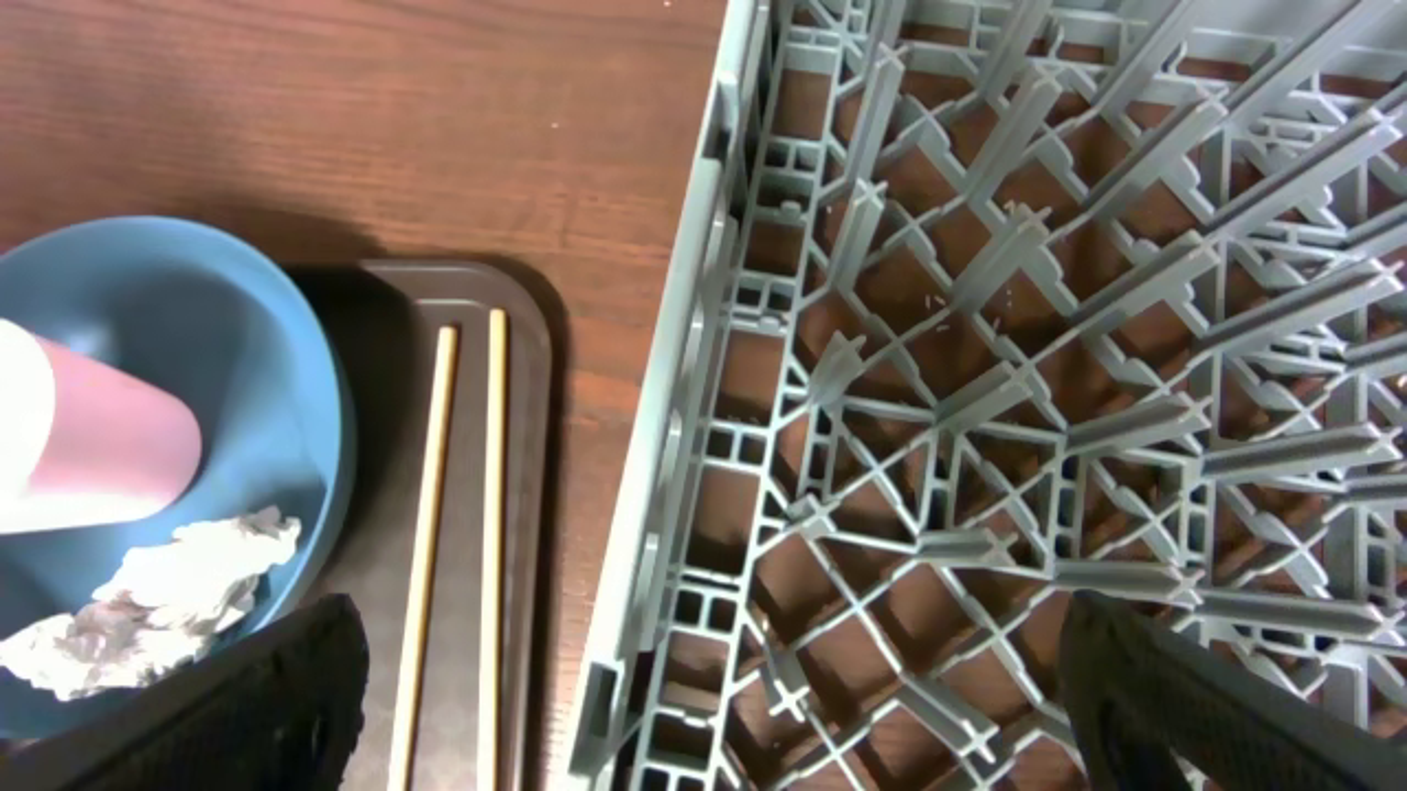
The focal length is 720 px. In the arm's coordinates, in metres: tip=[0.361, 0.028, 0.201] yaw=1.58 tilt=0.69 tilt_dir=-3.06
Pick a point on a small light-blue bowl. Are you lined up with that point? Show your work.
Small light-blue bowl: pixel (143, 288)
Spot straight below the gripper: (727, 605)
Gap right in the image ≈ -0.259 m
Gap up in the image ≈ 0.133 m
Image right, in the arm's axes = (cos(yaw), sin(yaw)) = (cos(1.58), sin(1.58)) = (-0.009, 1.000)
Image up, in the arm's axes = (-sin(yaw), cos(yaw)) = (-1.000, -0.009)
Move = gap right × image right + gap up × image up = -0.259 × (-0.009, 1.000) + 0.133 × (-1.000, -0.009) = (-0.131, -0.260) m
Goal = tip + move = (0.361, 0.028) + (-0.131, -0.260) = (0.230, -0.232) m
Length of the move = √((-0.131)² + (-0.260)²) = 0.291 m
Lined up (within 0.02 m)? 0.291 ≥ 0.02, so no
